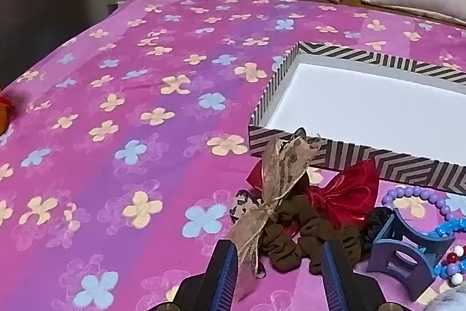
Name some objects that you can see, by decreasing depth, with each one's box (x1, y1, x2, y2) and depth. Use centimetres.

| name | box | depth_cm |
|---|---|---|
| red velvet bow | [247, 159, 379, 228] | 26.6 |
| beige ribbon bow | [226, 129, 319, 299] | 24.4 |
| brown scrunchie | [259, 194, 361, 274] | 23.4 |
| blue hair claw clip | [366, 210, 455, 301] | 19.2 |

